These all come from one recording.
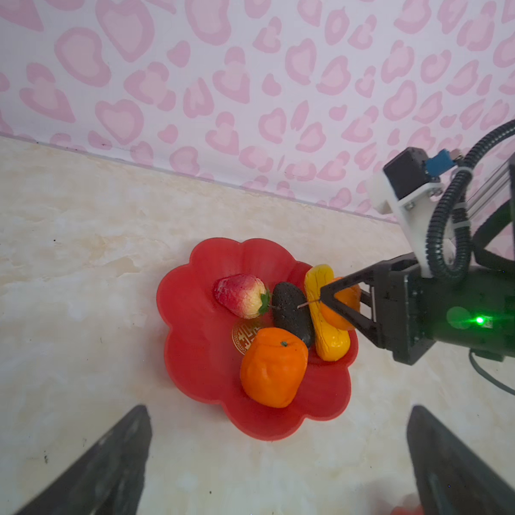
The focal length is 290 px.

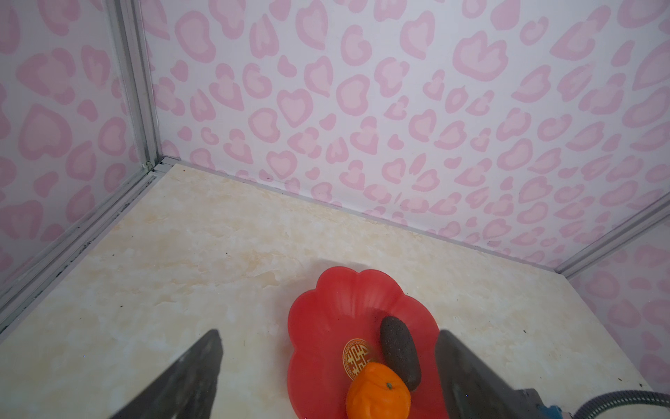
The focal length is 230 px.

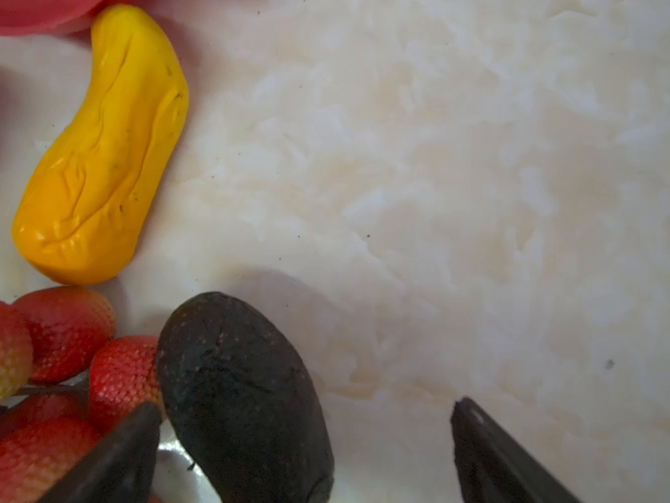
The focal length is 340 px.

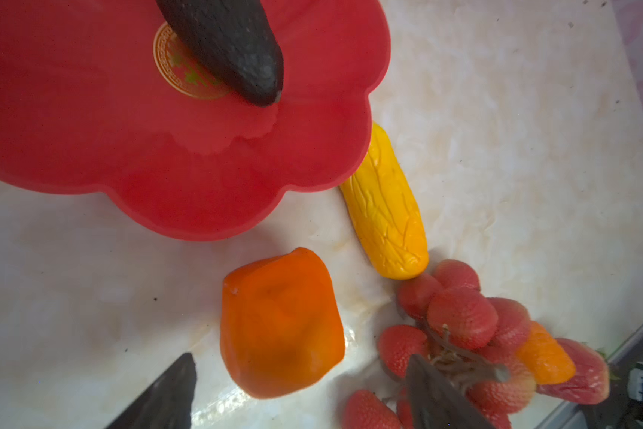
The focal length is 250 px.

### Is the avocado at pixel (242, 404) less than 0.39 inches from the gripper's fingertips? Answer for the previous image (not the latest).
No

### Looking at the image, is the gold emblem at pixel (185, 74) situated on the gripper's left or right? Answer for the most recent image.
Left

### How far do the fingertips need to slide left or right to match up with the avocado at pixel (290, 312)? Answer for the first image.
0.8 inches right

